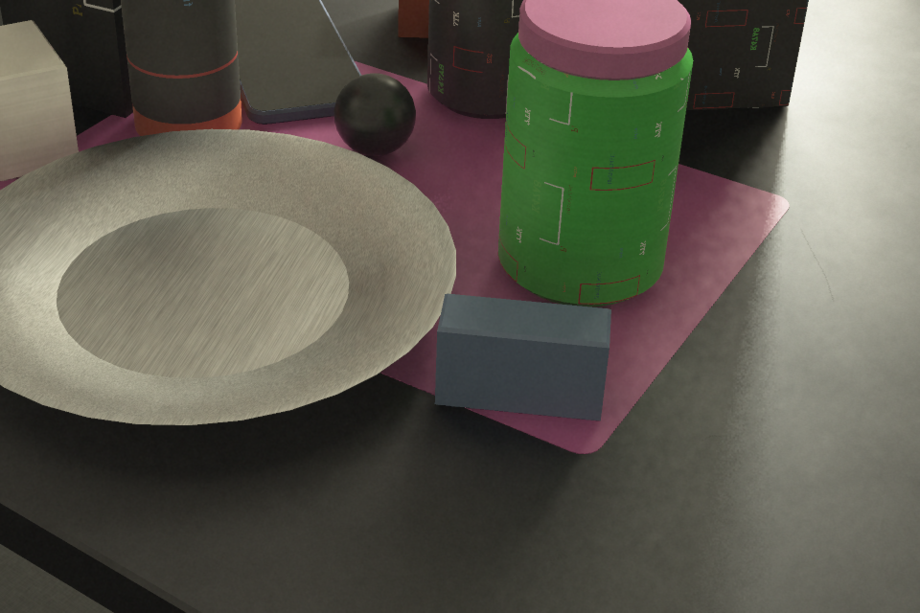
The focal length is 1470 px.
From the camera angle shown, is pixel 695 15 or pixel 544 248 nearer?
pixel 544 248

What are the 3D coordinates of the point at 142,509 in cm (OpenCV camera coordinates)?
(-12.1, 7.7, 56.0)

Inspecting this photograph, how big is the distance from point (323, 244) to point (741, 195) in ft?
0.72

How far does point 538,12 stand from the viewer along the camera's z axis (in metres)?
0.62

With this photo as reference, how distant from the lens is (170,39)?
73.5cm

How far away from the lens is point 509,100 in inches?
25.17

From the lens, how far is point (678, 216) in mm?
737

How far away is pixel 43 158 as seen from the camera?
2.442 ft

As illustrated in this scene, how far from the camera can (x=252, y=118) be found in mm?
795

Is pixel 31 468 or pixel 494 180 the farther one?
pixel 494 180

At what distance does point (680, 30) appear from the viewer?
60.8 cm

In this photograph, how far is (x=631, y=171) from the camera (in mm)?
625

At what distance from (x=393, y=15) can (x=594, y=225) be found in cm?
32.4

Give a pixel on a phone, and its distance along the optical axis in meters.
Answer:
[289, 60], 0.839 meters

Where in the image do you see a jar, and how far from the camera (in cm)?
(592, 146), 61.5 cm

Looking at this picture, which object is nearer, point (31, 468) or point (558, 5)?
point (31, 468)

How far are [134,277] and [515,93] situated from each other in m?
0.19

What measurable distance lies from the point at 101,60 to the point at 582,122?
300 millimetres

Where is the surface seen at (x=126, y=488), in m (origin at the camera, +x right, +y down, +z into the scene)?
(-0.129, 0.071, 0.568)
